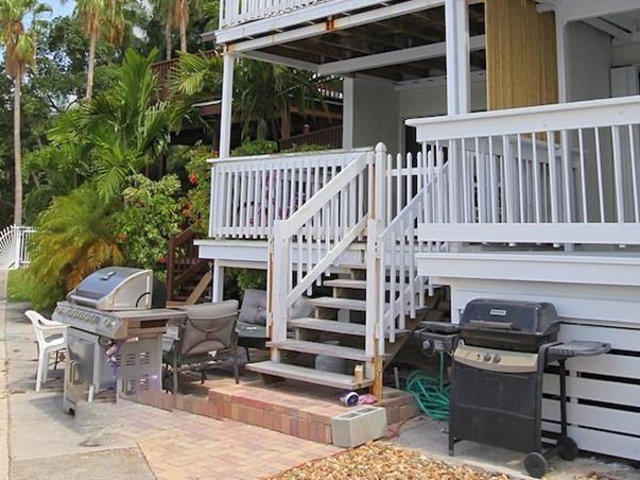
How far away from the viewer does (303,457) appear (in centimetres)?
540

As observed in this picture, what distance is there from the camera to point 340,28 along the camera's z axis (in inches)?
333

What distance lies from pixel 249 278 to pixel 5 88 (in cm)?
3401

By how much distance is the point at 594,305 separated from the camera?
527cm

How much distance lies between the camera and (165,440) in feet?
19.5

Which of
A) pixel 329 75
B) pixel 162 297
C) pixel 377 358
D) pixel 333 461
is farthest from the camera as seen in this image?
pixel 329 75

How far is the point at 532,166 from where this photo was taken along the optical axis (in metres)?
6.28

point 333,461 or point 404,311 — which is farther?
point 404,311

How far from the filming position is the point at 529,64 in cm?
704

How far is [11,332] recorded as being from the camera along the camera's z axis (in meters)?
13.2

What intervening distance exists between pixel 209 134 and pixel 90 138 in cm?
301

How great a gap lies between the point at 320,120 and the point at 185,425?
7.91m

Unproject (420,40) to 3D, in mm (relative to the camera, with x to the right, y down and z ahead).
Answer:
(1311, -2594, 9570)

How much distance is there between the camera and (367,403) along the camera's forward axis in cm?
614

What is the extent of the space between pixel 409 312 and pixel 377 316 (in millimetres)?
510

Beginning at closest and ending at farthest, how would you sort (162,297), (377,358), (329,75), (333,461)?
(333,461) < (377,358) < (162,297) < (329,75)

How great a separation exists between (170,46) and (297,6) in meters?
20.9

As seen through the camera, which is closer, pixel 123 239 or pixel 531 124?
pixel 531 124

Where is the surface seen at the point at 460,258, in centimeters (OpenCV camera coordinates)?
(107, 11, 590)

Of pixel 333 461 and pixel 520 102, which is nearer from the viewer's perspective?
pixel 333 461

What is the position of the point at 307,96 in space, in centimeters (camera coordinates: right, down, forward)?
(-21, -239, 1231)

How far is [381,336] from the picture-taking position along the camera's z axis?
635 centimetres

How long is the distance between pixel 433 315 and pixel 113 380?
9.59 ft
